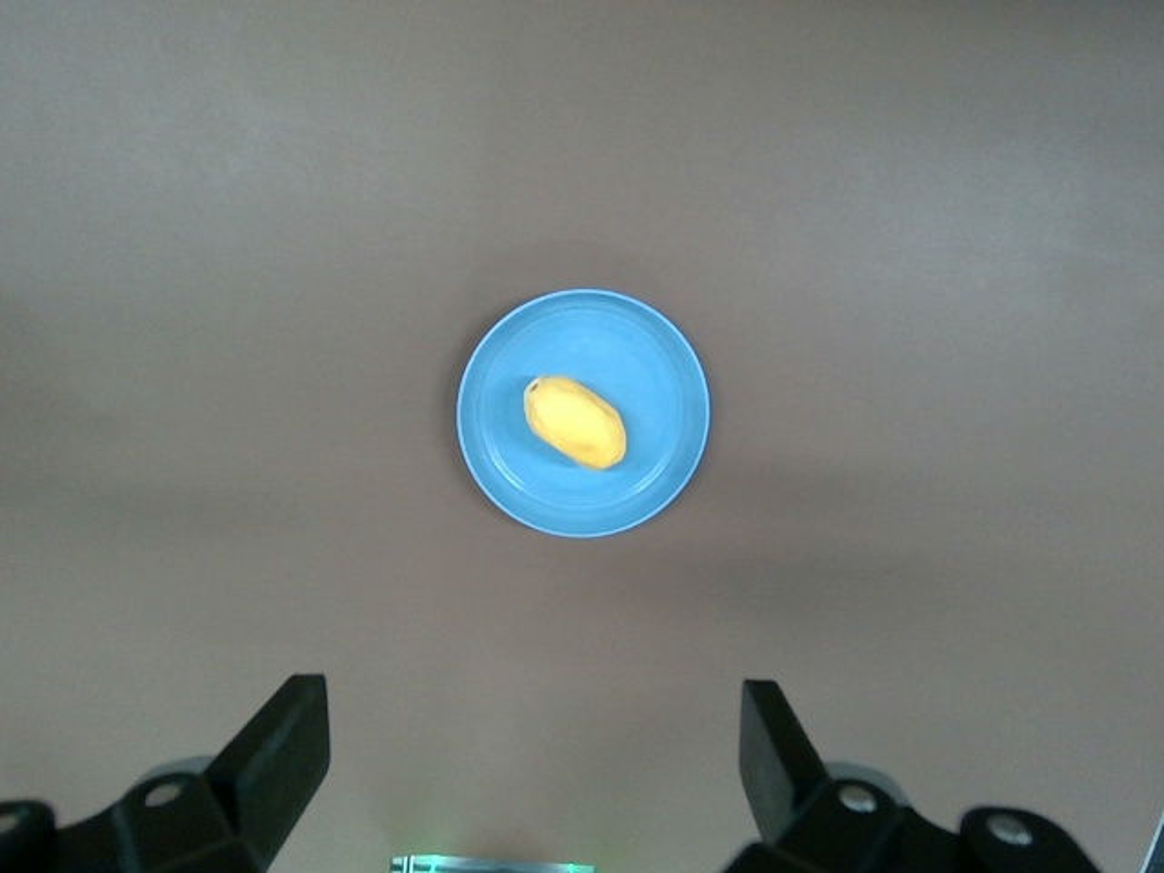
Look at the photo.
**Hey, how wide's the yellow potato? Use m.**
0.048

**Hey, how wide's the plate? Use m.**
0.200

**Compute the real length of the yellow potato. Use m.**
0.089

